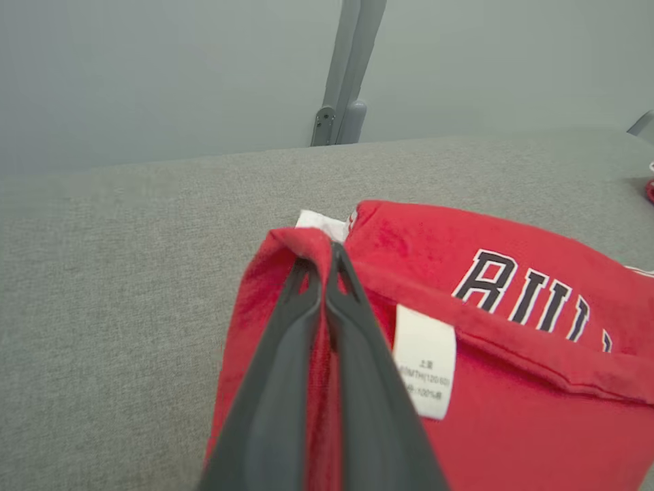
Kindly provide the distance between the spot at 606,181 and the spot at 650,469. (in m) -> 0.309 metres.
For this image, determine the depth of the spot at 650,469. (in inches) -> 7.7 inches.
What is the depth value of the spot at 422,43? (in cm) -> 57.1 centimetres.
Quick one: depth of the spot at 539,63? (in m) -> 0.695 metres.
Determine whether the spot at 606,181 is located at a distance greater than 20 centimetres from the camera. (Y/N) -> Y.
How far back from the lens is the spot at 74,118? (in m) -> 0.449 metres.
